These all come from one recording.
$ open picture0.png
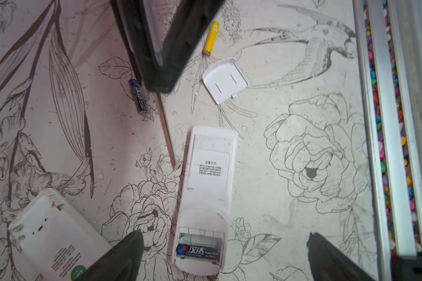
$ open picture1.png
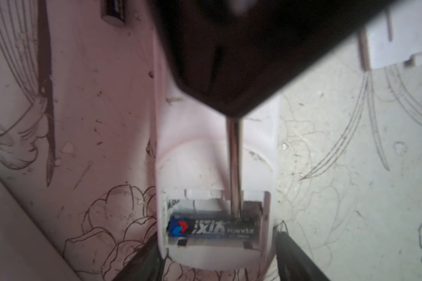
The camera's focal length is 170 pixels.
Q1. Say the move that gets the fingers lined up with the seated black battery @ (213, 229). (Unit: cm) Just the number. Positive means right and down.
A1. [-0.3, -1.4]

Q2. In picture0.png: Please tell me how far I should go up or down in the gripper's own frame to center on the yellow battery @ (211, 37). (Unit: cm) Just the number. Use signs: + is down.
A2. -10.8

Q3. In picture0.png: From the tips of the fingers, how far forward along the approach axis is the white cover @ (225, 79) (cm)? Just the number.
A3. 17.2

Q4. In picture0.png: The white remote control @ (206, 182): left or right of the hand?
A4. left

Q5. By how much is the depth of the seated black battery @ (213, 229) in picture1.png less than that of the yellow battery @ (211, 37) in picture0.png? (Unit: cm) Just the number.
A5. 13.7

